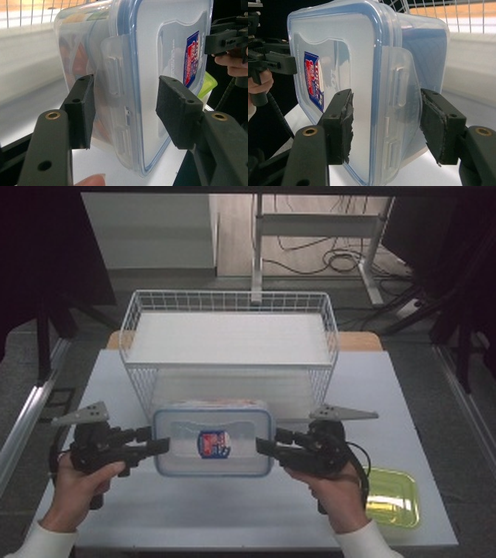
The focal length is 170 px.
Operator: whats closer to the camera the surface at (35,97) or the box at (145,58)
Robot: the box at (145,58)
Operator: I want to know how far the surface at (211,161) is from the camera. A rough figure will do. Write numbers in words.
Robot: seven centimetres
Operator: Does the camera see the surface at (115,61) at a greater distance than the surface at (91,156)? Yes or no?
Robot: no
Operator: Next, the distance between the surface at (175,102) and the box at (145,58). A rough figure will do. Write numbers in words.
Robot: four centimetres
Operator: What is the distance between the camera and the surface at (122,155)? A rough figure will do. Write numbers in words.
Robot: fourteen centimetres
